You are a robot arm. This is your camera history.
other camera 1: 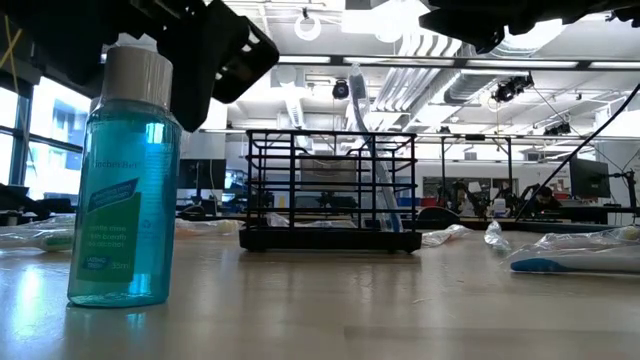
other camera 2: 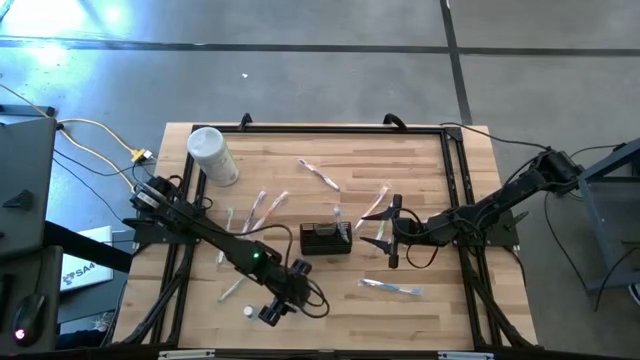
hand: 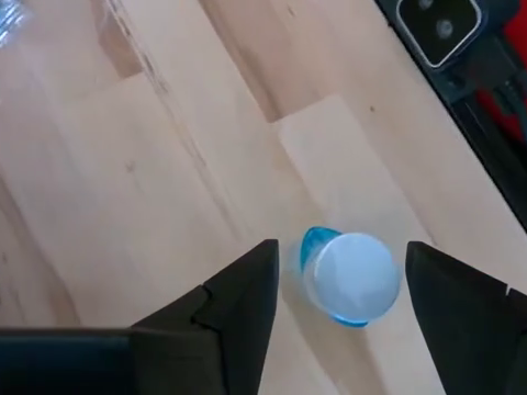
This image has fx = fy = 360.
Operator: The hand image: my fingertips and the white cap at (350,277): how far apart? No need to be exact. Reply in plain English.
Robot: Around 14 millimetres to the white cap at (350,277).
